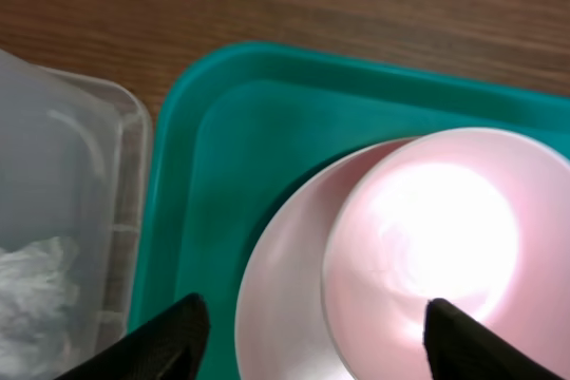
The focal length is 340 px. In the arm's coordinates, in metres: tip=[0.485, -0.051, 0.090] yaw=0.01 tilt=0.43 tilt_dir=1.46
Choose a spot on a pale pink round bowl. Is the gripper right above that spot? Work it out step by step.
Pale pink round bowl: at (475, 226)
Where the gripper would land: (306, 251)
Offset right in the image ~ 0.090 m
Offset up in the image ~ 0.014 m
Image right, in the arm's axes = (cos(yaw), sin(yaw)) = (cos(0.01), sin(0.01)) = (1.000, 0.010)
Image up, in the arm's axes = (-sin(yaw), cos(yaw)) = (-0.010, 1.000)
Move = offset right * image right + offset up * image up = 0.090 * (1.000, 0.010) + 0.014 * (-0.010, 1.000) = (0.090, 0.015) m
Target = tip + move = (0.485, -0.051) + (0.090, 0.015) = (0.575, -0.036) m
Distance to move = sqrt(0.090**2 + 0.015**2) = 0.091 m
Lined up (within 0.02 m)? 0.091 >= 0.02, so no
